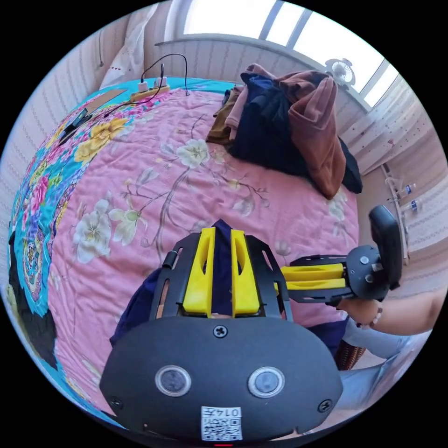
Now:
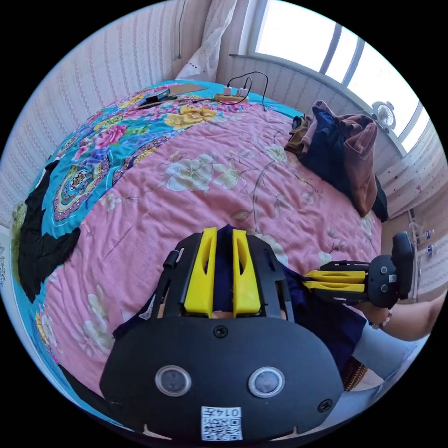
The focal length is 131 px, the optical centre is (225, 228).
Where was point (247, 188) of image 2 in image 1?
[148, 234]
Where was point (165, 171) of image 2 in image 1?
[73, 240]
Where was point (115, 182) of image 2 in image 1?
[50, 255]
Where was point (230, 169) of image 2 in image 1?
[127, 211]
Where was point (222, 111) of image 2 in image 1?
[135, 115]
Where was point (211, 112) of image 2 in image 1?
[121, 122]
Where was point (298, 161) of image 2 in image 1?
[227, 153]
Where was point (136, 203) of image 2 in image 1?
[67, 283]
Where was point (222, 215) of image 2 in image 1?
[134, 277]
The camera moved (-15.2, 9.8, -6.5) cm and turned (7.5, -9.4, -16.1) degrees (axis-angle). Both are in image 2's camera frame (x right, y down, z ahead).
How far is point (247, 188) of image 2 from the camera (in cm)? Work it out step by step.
In image 1: (148, 234)
Lens distortion: too large to triangulate
Depth by eye ~ 29.4 cm
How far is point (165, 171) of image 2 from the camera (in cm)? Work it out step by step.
In image 1: (73, 240)
Lens distortion: too large to triangulate
Depth by eye ~ 28.2 cm
